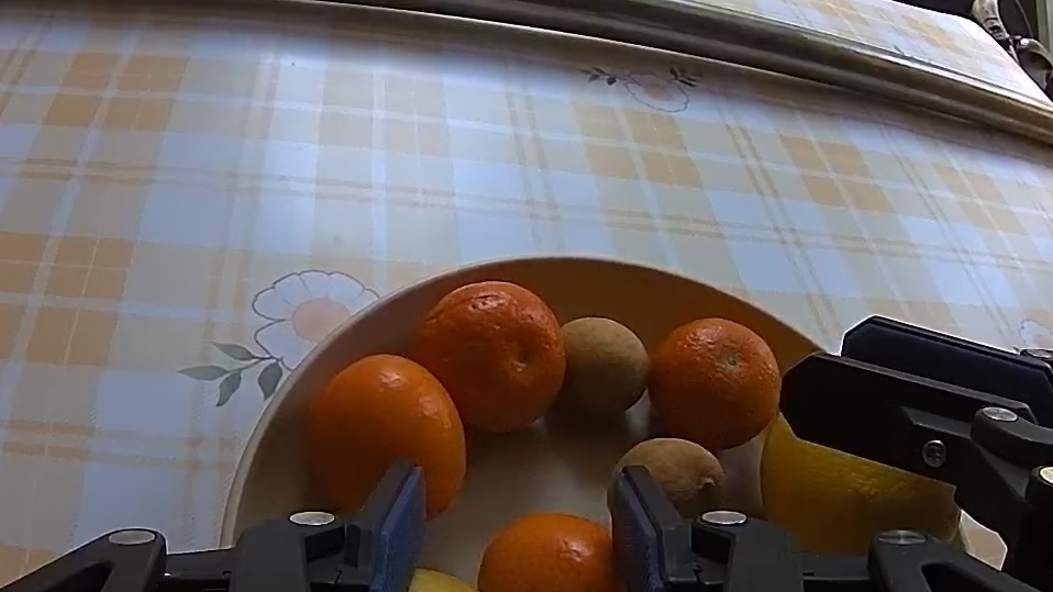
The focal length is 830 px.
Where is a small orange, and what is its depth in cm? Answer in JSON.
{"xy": [384, 410], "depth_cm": 17.7}
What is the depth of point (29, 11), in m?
0.302
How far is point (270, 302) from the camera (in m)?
0.236
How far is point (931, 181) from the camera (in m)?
0.391
